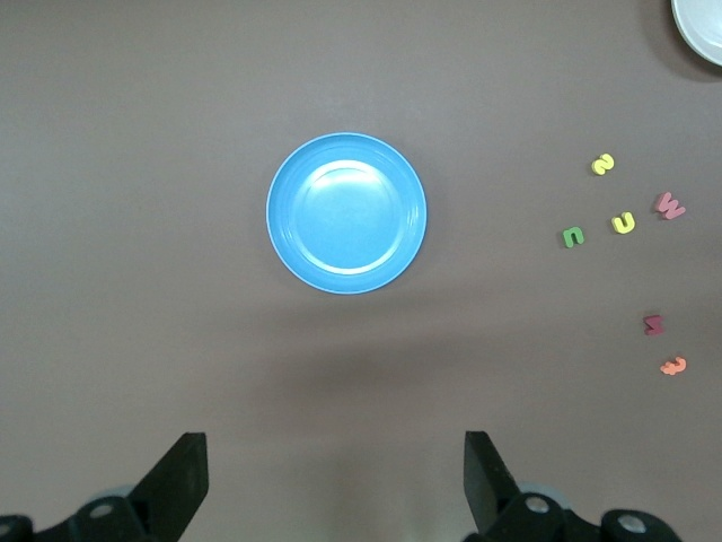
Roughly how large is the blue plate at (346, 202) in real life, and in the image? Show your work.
Physical span ≈ 19.6 cm
Opposite edges: (346, 133), (346, 293)
Span in pixels = 293 - 133 = 160 px
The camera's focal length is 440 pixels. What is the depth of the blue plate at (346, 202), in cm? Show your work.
Depth = focal length * physical span / span in pixels = 440 * 19.6 / 160 = 53.9 cm
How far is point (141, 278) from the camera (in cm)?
57.6
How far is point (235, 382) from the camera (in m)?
0.600
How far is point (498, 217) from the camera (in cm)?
56.4
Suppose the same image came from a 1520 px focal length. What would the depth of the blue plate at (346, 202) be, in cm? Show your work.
Depth = focal length * physical span / span in pixels = 1520 * 19.6 / 160 = 186.2 cm
